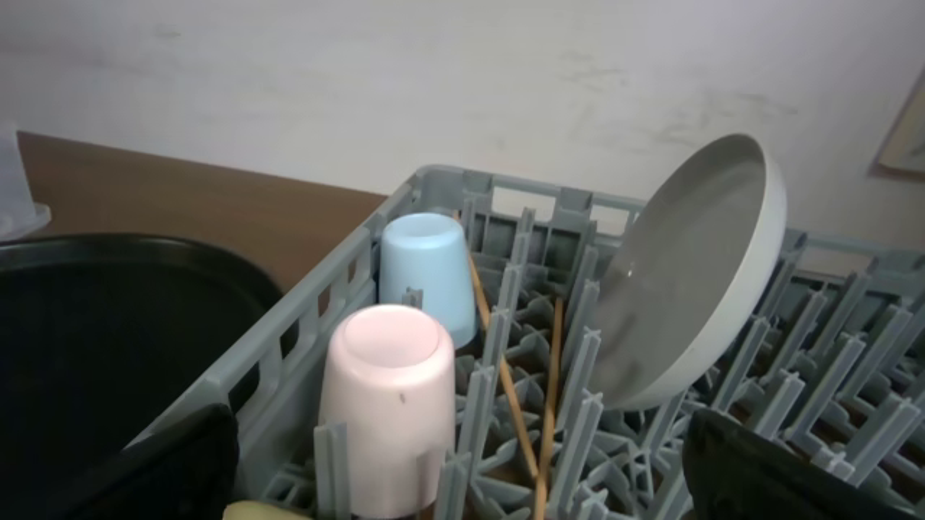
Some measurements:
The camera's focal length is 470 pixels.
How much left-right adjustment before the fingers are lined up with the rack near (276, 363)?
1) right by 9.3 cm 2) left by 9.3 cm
2) left by 9.3 cm
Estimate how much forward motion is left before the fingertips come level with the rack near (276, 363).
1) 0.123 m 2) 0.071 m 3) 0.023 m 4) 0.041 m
1) 0.123 m
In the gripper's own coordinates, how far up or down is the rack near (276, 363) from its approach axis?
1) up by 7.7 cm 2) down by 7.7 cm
2) down by 7.7 cm
